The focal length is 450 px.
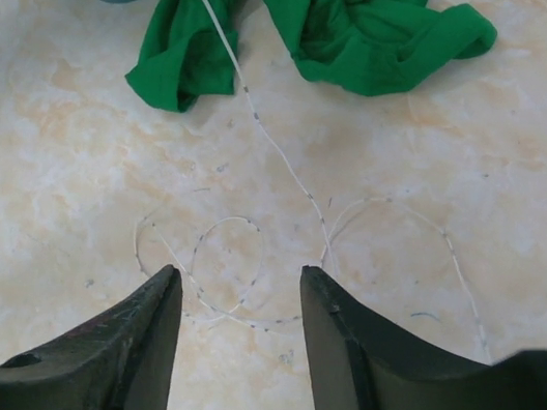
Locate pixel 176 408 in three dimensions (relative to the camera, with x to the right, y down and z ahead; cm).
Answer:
(-7.2, 15.0, 32.4)

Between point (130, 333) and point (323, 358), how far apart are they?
50 mm

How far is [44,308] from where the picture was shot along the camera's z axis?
0.364 metres

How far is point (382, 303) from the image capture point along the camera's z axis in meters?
0.315

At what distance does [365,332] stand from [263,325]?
0.248 m

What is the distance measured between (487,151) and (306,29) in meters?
0.163

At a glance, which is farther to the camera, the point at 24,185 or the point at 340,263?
the point at 24,185

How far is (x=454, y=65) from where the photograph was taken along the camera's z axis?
347 millimetres

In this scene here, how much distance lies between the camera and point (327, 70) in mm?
329

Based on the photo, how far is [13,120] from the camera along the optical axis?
417 millimetres

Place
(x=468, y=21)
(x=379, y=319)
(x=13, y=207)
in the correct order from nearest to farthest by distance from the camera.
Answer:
1. (x=379, y=319)
2. (x=468, y=21)
3. (x=13, y=207)

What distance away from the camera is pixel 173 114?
384mm

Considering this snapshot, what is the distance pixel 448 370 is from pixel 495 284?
0.893 ft

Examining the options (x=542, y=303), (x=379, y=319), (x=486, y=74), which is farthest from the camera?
(x=486, y=74)

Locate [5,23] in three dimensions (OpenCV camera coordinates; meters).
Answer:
(-0.276, -0.187, 0.449)

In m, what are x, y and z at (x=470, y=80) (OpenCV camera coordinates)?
(0.148, -0.094, 0.342)

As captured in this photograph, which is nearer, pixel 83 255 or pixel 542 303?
pixel 542 303

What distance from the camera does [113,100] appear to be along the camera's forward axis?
15.75 inches

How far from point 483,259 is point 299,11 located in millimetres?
220

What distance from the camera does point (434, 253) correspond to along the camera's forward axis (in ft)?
1.041

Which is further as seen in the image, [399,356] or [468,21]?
[468,21]

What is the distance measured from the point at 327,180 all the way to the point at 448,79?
11.9cm

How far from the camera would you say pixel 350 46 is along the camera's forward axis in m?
0.311
